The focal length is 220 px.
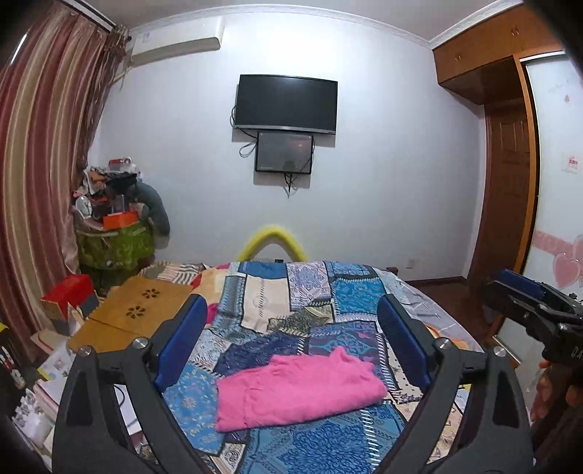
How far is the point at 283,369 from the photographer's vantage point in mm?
395

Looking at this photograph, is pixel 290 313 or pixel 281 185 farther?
pixel 281 185

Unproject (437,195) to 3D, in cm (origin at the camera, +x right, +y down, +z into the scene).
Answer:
(135.3, -37.2, 175.3)

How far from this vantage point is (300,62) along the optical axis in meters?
1.371

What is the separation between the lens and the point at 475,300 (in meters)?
1.614

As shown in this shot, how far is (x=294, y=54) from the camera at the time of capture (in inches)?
52.96

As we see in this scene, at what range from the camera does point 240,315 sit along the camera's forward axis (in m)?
0.668

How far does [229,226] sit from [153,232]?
660 millimetres

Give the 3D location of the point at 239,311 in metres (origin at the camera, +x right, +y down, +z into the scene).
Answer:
(-0.167, 0.245, 0.673)

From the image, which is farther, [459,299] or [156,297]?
[459,299]

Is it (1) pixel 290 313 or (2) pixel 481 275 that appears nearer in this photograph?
(1) pixel 290 313

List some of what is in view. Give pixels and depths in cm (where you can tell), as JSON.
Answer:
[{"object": "blue patchwork bedspread", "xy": [328, 292], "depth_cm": 79.5}, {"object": "striped curtain", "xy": [40, 164]}, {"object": "red box", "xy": [69, 292]}, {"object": "cluttered green bin", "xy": [113, 248], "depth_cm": 115.9}, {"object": "wardrobe", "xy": [555, 127]}, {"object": "pink garment", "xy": [297, 390], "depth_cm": 33.1}]

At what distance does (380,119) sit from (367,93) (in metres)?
0.245

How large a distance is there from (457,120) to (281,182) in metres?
1.904

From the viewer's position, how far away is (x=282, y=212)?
5.490 feet

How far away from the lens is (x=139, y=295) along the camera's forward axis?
0.714 m

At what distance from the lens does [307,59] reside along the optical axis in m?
1.366

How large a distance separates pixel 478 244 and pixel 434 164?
1.016 m
